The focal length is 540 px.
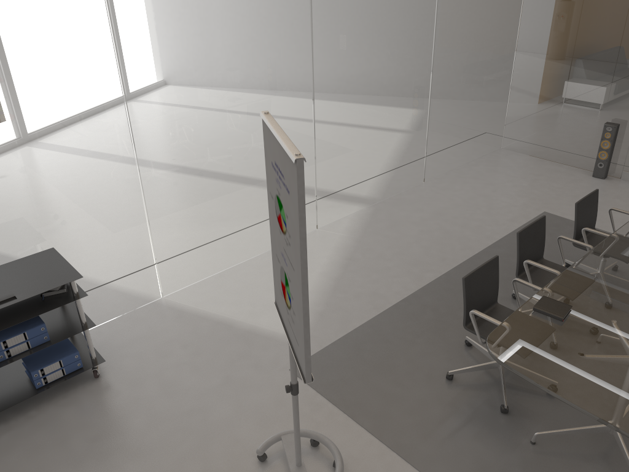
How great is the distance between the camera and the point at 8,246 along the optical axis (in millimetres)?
3840

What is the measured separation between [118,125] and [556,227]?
451 centimetres

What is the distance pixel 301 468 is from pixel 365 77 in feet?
13.1

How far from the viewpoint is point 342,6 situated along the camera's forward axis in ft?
16.9

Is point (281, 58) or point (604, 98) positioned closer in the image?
point (281, 58)

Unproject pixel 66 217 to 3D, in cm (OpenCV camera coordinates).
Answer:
(-185, -13, 405)

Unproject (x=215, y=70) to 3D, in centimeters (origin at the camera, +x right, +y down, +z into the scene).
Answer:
(-82, -136, 448)

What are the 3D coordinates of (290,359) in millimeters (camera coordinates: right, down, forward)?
(-120, 626, 2770)

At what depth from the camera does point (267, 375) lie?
156 inches

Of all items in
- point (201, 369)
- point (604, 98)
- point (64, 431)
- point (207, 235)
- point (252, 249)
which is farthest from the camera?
point (604, 98)

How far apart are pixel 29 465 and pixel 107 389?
2.26 feet

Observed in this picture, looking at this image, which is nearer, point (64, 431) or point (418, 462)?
point (418, 462)

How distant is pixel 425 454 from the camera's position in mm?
3319

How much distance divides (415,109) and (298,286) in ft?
15.4

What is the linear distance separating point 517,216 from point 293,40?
3165 millimetres

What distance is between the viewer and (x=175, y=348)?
4.27 m

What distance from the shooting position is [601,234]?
4.40 meters

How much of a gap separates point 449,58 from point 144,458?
545 centimetres

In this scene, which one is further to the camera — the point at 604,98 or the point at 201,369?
the point at 604,98

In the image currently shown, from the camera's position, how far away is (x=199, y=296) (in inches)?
193

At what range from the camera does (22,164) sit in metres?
3.72

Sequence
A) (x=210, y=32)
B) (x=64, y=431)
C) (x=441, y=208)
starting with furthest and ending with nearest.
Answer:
(x=441, y=208), (x=210, y=32), (x=64, y=431)

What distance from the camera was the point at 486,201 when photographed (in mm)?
6519
